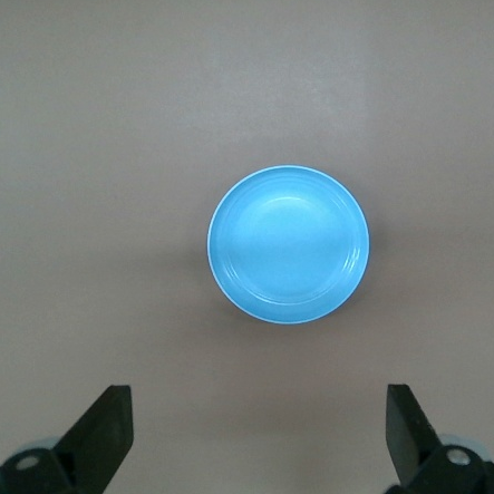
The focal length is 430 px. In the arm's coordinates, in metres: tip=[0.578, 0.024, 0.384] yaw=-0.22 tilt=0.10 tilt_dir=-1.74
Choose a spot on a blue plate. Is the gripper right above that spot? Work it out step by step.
Blue plate: pixel (288, 236)
Going straight down, the gripper lands at: (277, 224)
Gap right in the image ≈ 0.013 m
Gap up in the image ≈ -0.017 m
Image right, in the arm's axes = (cos(yaw), sin(yaw)) = (cos(-0.22), sin(-0.22)) = (0.976, -0.218)
Image up, in the arm's axes = (-sin(yaw), cos(yaw)) = (0.218, 0.976)
Move = gap right × image right + gap up × image up = 0.013 × (0.976, -0.218) + (-0.017) × (0.218, 0.976) = (0.009, -0.019) m
New position = tip + move = (0.578, 0.024) + (0.009, -0.019) = (0.587, 0.005) m
Length of the move = √(0.009² + (-0.019)²) = 0.021 m
Lined up (within 0.02 m)? 0.021 ≥ 0.02, so no
